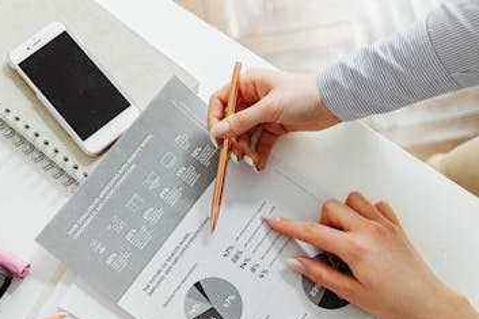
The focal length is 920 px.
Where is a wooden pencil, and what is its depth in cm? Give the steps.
Position in the image: (224, 149)
Endpoints: (212, 231), (238, 61)
Apparent size = √((238 − 212)² + (231 − 61)²) = 172 px
True size ≈ 16.3 cm
Distance = focal length × true size / apparent size = 920 × 16.3 / 172 = 87.2 cm
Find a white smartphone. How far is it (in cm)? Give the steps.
Position in the image: (73, 87)
Endpoints: (30, 38), (117, 137)
Apparent size = √((117 − 30)² + (137 − 38)²) = 132 px
True size ≈ 12.7 cm
Distance = focal length × true size / apparent size = 920 × 12.7 / 132 = 88.5 cm
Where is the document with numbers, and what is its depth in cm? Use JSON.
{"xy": [225, 274], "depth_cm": 86.2}
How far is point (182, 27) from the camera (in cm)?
94.5
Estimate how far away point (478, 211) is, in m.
0.92
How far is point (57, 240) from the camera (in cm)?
85.1
